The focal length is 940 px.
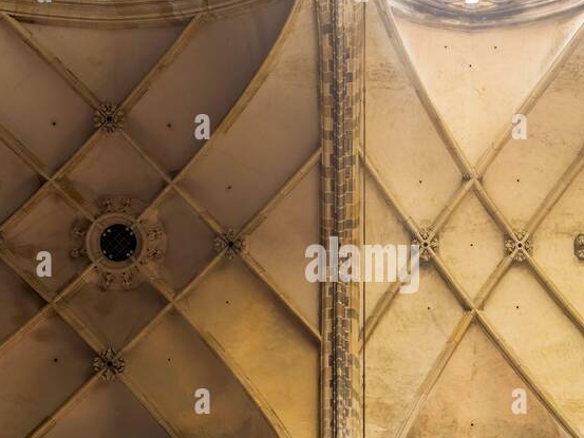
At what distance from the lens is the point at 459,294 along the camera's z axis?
15.7m

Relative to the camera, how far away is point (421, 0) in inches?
598

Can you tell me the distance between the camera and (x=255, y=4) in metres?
13.7

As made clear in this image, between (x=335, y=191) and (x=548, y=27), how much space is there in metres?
4.39

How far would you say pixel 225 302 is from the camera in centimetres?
1522

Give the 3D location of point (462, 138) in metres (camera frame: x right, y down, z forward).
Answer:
(2.84, -1.33, 15.63)

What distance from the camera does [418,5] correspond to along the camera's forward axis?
598 inches

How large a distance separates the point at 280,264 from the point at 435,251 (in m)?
2.67

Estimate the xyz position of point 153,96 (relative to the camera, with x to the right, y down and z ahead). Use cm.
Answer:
(-210, -185, 1484)

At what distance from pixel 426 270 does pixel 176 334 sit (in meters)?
4.28

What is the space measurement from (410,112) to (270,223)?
289cm

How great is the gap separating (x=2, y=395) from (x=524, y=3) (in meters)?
10.3

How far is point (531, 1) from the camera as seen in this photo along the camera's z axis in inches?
596

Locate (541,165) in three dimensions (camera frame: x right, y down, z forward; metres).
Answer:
(4.26, -0.92, 15.92)

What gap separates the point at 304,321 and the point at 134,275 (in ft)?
9.31

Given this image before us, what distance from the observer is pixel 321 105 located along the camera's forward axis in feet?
47.1

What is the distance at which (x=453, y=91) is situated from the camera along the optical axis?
1552cm

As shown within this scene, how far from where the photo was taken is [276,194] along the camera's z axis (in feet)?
49.5
